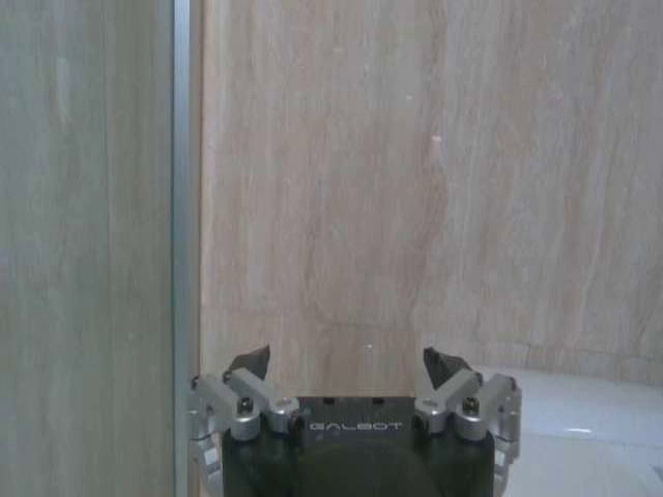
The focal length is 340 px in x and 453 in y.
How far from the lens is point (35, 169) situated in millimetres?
544

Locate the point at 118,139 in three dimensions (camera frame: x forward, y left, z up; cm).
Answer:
(52.8, 34.3, 13.5)

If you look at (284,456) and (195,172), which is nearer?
(284,456)

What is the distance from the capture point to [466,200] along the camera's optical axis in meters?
0.553

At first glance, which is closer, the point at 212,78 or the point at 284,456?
the point at 284,456

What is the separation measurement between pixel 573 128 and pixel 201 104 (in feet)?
1.946

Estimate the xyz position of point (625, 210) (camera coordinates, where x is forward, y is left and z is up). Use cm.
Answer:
(55.4, -47.8, 5.3)

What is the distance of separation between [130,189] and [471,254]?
56.7 centimetres

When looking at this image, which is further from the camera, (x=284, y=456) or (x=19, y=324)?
(x=19, y=324)

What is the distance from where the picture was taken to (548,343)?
0.591m

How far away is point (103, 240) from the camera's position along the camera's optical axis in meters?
0.557

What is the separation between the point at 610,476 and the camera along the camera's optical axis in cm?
34.0

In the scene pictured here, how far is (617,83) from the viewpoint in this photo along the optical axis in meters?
0.524

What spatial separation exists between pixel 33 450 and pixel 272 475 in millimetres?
781

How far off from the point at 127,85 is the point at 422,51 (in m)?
0.454

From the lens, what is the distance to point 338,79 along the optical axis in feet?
1.726

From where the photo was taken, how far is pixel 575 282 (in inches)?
22.59

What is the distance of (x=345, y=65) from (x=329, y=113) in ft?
0.193

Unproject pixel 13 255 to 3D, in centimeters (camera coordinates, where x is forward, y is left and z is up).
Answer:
(57.2, 55.0, -0.2)

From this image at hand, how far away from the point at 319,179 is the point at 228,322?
0.248m

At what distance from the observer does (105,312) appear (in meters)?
0.576
